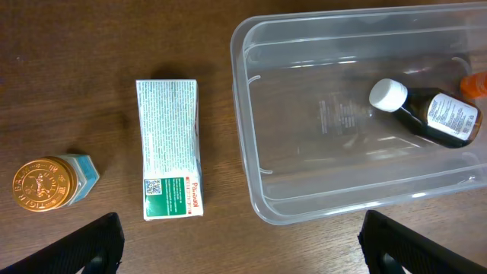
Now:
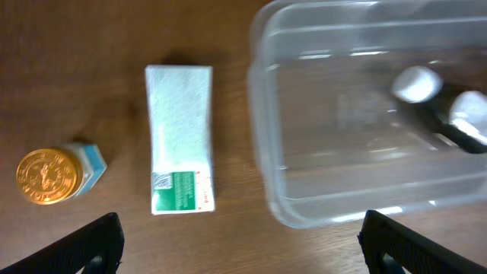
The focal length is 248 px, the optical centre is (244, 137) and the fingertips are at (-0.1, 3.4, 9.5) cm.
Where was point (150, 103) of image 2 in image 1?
[140, 115]
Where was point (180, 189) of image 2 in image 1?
[171, 195]
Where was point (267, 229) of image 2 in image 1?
[256, 232]
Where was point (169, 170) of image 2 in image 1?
[159, 177]
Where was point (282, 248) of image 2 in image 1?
[272, 250]
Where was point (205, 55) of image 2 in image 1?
[193, 68]
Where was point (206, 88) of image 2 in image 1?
[193, 99]
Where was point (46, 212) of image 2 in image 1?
[40, 220]
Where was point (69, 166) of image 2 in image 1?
[63, 175]
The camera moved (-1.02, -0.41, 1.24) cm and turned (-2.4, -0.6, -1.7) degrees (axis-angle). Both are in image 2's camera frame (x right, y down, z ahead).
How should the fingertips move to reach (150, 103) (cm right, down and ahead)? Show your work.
In image 1: (140, 115)
Lens distortion: small
Without the rotation = (140, 115) rotated by (2.4, 0.6, 1.7) degrees = (143, 102)
Disparity in x = 143 − 150 = -7 px, too small to triangulate
Estimated depth ≈ 19.4 cm
Right of the camera = (x − centre x) × depth / focal length = (150 − 244) × 19.4 / 248 = -7.4 cm
Down from the camera = (y − centre y) × depth / focal length = (103 − 137) × 19.4 / 248 = -2.7 cm
Offset = (right, down, depth) − fingertips = (-7.4, -2.7, 19.4) − (-0.1, 3.4, 9.5) = (-7.3, -6.1, 9.9) cm
Would the fingertips close on that exact spot? no
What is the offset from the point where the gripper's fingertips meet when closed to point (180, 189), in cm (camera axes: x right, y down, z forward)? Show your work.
In image 1: (171, 195)
Lens distortion: small
Without the rotation = (171, 195) rotated by (2.4, 0.6, 1.7) degrees = (173, 182)
Disparity in x = 173 − 180 = -7 px, too small to triangulate
Estimated depth ≈ 20.1 cm
Right of the camera = (x − centre x) × depth / focal length = (180 − 244) × 20.1 / 248 = -5.2 cm
Down from the camera = (y − centre y) × depth / focal length = (189 − 137) × 20.1 / 248 = 4.2 cm
Offset = (right, down, depth) − fingertips = (-5.2, 4.2, 20.1) − (-0.1, 3.4, 9.5) = (-5.1, 0.8, 10.6) cm
Would the fingertips close on that exact spot? no
